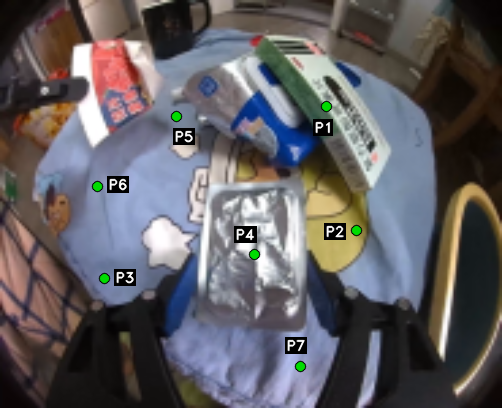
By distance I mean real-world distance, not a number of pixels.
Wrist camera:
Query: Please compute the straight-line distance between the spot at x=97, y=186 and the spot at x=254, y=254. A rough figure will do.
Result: Roughly 15 cm
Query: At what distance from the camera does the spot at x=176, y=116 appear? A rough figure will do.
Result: Roughly 17 cm
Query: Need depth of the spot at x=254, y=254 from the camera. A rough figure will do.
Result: Roughly 11 cm
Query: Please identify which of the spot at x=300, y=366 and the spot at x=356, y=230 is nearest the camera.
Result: The spot at x=300, y=366
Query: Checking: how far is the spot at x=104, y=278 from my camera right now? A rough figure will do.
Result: Roughly 10 cm
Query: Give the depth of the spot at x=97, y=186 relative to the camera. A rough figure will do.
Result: Roughly 14 cm
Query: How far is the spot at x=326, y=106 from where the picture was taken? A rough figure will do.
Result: Roughly 10 cm
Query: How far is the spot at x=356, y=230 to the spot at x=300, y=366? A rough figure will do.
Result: Roughly 10 cm
